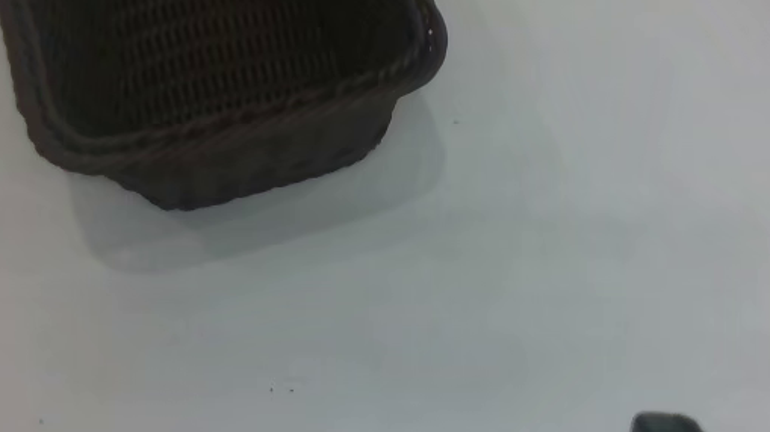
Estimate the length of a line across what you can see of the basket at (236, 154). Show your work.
True span ≈ 20.3 cm
Opposite edges: (5, 46), (447, 46)
Span in the image = 447 - 5 = 442 px
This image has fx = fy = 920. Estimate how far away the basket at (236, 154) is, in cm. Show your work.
Distance = focal length · true span / span in the image = 920 · 20.3 / 442 = 42.3 cm
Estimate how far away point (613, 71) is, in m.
0.579
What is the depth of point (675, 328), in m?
0.486
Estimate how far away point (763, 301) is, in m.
0.497
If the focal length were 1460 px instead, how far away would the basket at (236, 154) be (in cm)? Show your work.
Distance = focal length · true span / span in the image = 1460 · 20.3 / 442 = 67.1 cm
